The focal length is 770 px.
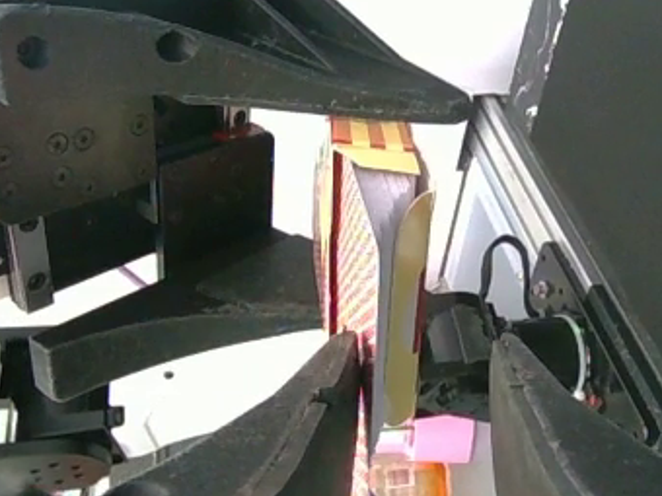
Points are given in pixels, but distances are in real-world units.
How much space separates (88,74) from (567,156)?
0.46 m

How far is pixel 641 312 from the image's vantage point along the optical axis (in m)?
0.48

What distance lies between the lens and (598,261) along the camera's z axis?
544mm

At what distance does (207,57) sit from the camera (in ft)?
0.66

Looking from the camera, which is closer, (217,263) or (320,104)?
(320,104)

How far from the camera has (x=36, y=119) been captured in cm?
20.6

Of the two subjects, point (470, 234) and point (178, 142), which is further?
point (470, 234)

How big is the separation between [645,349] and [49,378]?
40.1 centimetres

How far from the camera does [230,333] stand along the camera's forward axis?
24.7 centimetres

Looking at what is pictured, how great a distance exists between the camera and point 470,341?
1.693 ft

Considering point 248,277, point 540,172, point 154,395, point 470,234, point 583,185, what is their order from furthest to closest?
1. point 470,234
2. point 540,172
3. point 583,185
4. point 154,395
5. point 248,277

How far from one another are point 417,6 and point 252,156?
1.602 ft

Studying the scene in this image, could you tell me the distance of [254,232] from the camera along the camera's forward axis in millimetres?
269

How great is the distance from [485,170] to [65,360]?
592mm

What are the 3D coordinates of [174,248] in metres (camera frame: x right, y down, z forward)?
(-0.049, 0.000, 0.251)

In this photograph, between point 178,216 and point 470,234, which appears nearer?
point 178,216

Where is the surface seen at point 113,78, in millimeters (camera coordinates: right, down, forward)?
(-54, -43, 200)

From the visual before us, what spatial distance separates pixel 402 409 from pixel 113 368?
0.336ft

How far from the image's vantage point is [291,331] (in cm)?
24.7

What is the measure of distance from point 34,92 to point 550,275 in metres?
0.49

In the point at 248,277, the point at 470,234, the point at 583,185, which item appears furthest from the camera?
the point at 470,234

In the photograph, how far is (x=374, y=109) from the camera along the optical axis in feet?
0.67

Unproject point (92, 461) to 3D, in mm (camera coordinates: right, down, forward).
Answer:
(-144, 131, 488)
